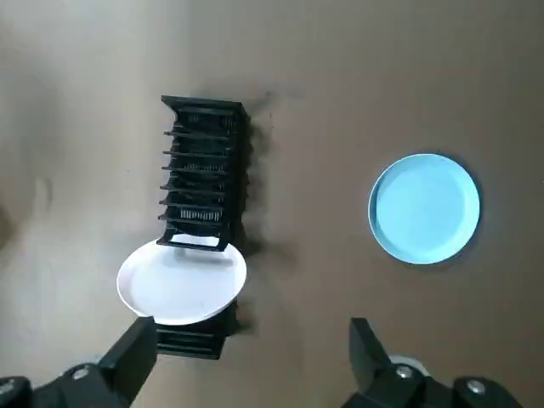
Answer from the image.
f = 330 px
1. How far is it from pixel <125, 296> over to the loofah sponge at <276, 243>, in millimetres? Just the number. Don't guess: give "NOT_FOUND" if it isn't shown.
NOT_FOUND
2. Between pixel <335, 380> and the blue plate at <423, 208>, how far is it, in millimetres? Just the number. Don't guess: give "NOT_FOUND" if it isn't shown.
344
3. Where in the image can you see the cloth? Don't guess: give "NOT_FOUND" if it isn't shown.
NOT_FOUND
